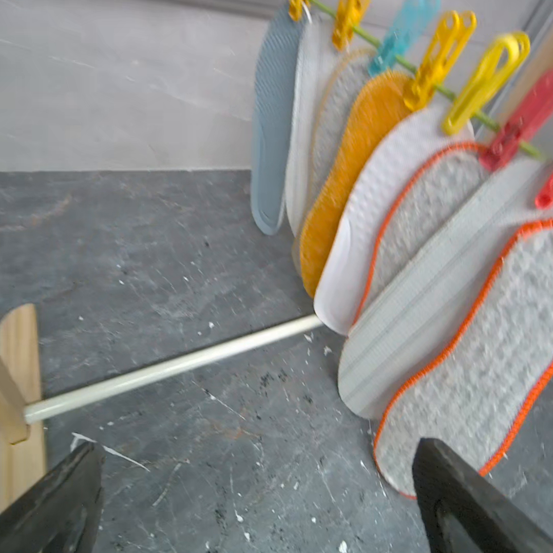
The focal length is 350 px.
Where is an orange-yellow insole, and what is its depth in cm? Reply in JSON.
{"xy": [380, 109], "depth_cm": 26.5}
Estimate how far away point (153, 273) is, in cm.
41.4
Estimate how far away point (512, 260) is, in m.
0.210
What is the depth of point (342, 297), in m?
0.359
